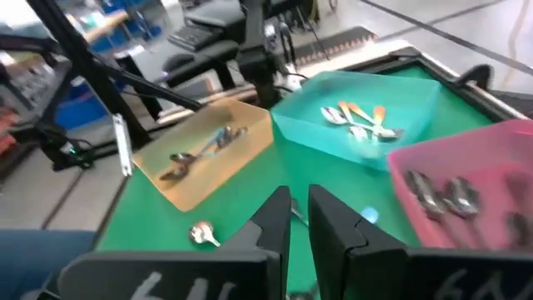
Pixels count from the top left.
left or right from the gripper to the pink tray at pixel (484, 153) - right
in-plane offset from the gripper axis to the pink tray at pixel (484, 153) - right 292 millimetres and down 80 millimetres
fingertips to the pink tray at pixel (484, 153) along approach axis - 257 millimetres
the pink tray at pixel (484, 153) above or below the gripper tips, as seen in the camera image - above
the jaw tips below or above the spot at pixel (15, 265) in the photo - above
